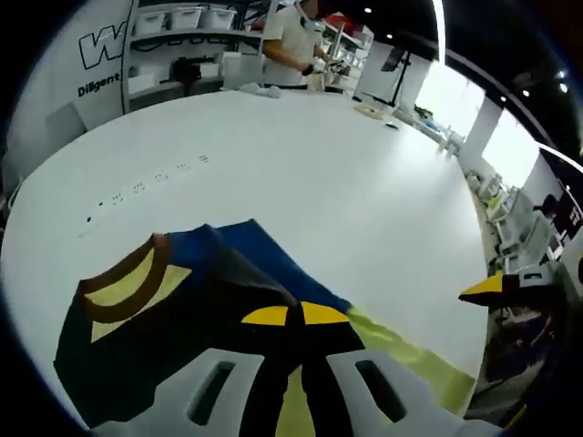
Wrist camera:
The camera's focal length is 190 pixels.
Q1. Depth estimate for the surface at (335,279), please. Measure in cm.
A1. approx. 16.5cm

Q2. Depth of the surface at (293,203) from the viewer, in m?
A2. approx. 0.207m

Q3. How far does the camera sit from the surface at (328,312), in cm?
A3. approx. 9.4cm

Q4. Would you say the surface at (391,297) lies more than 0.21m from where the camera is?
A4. nope

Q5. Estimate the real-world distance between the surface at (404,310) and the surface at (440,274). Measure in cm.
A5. approx. 5.6cm

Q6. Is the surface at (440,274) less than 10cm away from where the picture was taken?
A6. nope

